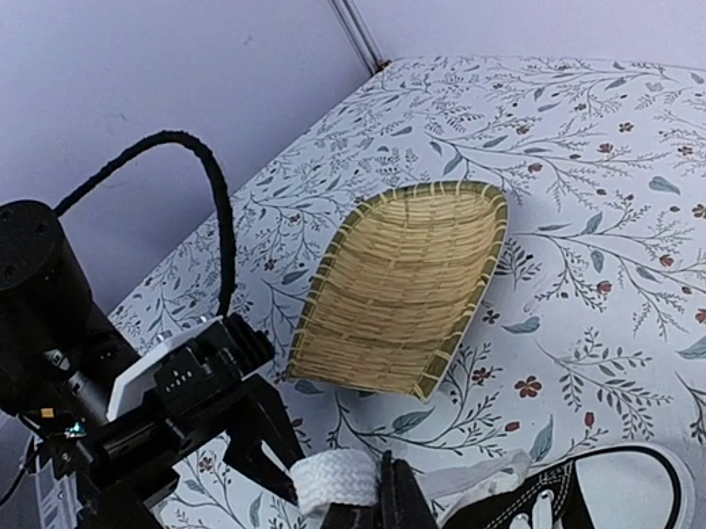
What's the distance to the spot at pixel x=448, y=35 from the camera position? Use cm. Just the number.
67.2

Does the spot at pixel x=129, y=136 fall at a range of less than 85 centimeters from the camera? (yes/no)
yes

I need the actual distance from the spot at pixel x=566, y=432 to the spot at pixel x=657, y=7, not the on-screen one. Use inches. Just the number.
18.2

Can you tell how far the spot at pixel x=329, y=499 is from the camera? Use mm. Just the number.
75

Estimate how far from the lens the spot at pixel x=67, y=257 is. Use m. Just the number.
0.198

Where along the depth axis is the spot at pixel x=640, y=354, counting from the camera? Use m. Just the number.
0.253

